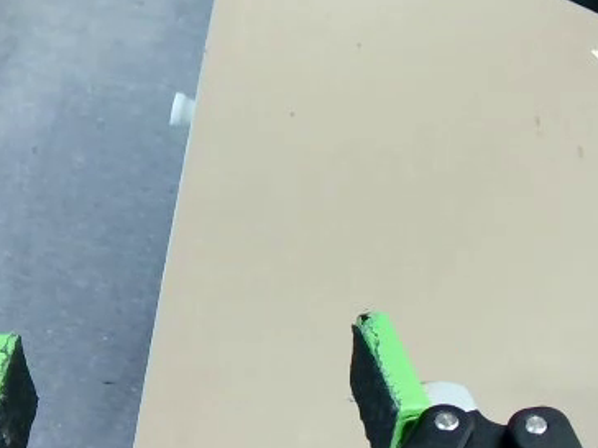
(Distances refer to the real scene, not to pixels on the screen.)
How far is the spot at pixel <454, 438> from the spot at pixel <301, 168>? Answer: around 37.6 centimetres
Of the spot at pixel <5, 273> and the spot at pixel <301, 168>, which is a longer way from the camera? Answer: the spot at pixel <5, 273>
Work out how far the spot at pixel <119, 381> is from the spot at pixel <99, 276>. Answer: around 23.7 centimetres
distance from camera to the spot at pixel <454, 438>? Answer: around 10.4 centimetres
